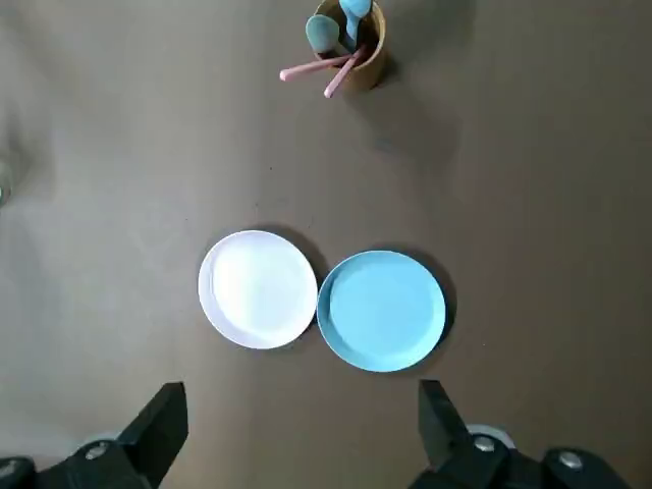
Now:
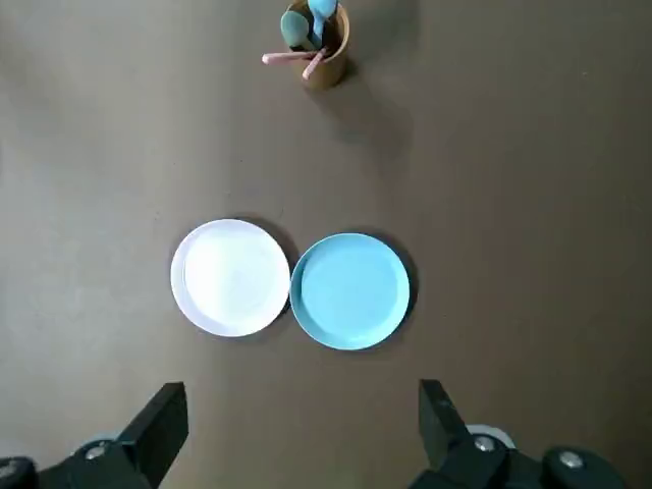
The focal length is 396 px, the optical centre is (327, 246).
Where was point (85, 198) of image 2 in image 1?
[118, 203]
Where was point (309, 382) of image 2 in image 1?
[334, 400]
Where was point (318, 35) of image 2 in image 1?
[352, 36]
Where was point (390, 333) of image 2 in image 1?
[422, 358]
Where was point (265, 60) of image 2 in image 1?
[282, 77]
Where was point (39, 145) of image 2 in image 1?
[76, 150]
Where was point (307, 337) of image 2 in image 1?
[333, 355]
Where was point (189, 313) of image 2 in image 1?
[217, 323]
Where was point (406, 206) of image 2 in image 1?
[447, 222]
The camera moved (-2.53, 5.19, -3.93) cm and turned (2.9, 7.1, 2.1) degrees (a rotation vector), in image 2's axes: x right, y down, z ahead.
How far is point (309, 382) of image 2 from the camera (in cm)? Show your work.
Same point in image 1: (334, 400)
Lens distortion: small
Corrected for the turn = (334, 400) rotated by (-2.9, -7.1, -2.1) degrees = (291, 425)
Shift in y = 425 - 382 = 43 px
Pixels from centre = 425 - 246 = 179 px
Depth = (focal length × move down - pixels from centre × move ahead) / shift = (396 × 5.19 - 179 × (-3.93)) / 43 = (2055.24 - (-703.47)) / 43 = 2758.71 / 43 = 64.2 cm
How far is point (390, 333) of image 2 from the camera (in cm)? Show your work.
Same point in image 1: (422, 358)
Lens distortion: small
Corrected for the turn = (422, 358) rotated by (-2.9, -7.1, -2.1) degrees = (377, 375)
Shift in y = 375 - 333 = 42 px
Pixels from centre = 375 - 246 = 129 px
Depth = (focal length × move down - pixels from centre × move ahead) / shift = (396 × 5.19 - 129 × (-3.93)) / 42 = (2055.24 - (-506.97)) / 42 = 2562.21 / 42 = 61.0 cm
